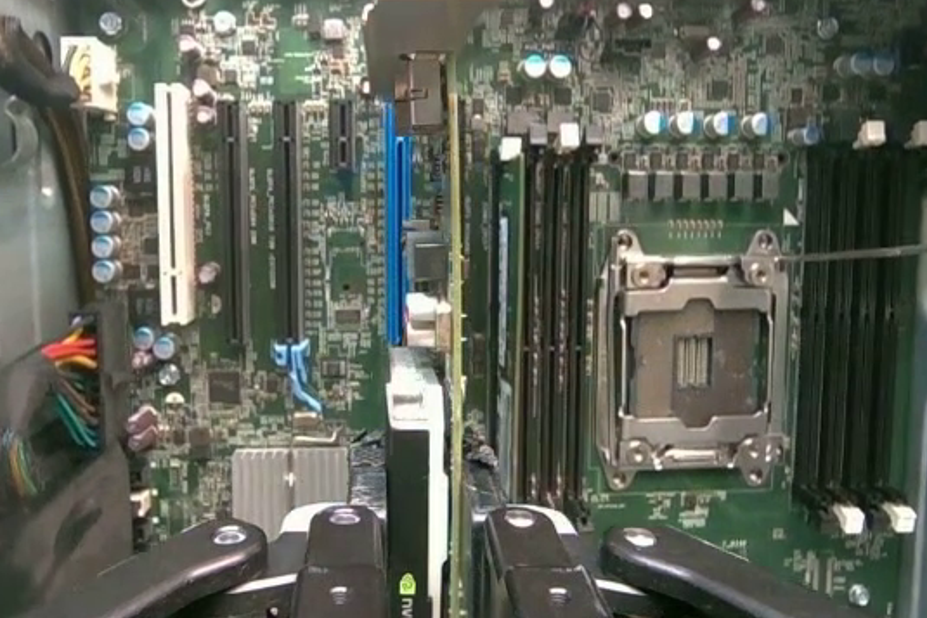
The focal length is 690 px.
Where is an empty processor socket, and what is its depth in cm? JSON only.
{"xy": [692, 360], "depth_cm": 26.6}
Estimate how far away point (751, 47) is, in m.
0.26
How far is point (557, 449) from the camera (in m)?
0.27
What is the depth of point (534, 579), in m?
0.09
